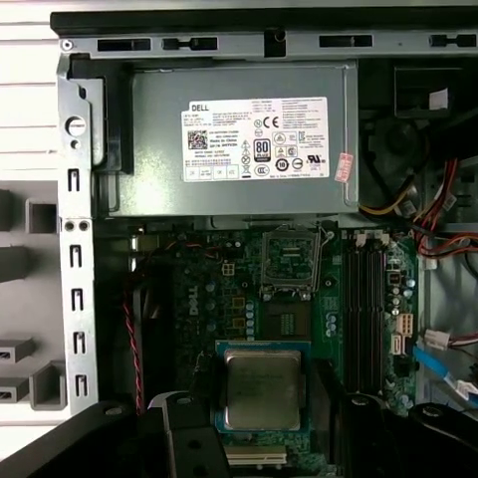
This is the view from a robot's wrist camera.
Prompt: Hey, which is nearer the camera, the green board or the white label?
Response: The white label.

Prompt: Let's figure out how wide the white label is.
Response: About 4.3 cm.

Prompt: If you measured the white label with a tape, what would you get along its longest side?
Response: About 7.7 cm.

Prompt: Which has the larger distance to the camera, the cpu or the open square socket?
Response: The open square socket.

